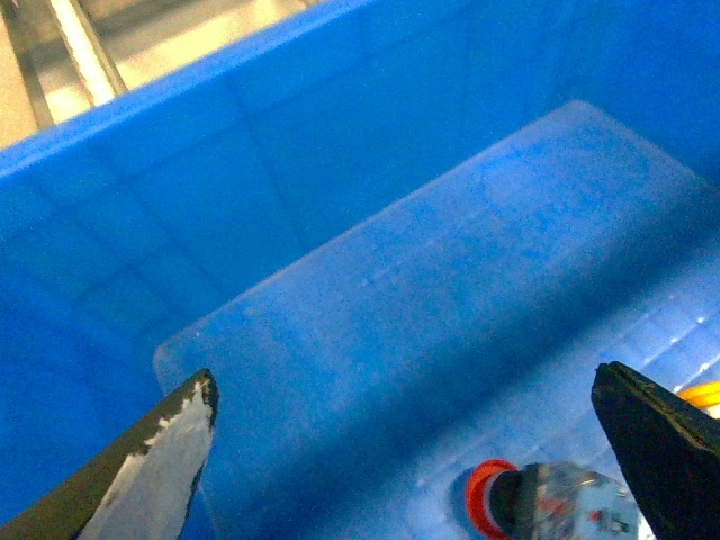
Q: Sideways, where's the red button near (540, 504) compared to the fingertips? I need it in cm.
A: Right 6.2 centimeters.
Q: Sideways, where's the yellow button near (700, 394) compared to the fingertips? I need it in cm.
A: Right 17.4 centimeters.
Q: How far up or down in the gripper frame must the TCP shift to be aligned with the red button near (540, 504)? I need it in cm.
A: Down 10.2 centimeters.
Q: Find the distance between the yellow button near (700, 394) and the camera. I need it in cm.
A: Approx. 25.0 centimeters.
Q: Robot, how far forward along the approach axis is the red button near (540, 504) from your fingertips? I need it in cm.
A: Approx. 3.9 centimeters.
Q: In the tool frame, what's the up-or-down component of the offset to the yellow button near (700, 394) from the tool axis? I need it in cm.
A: Down 10.9 centimeters.
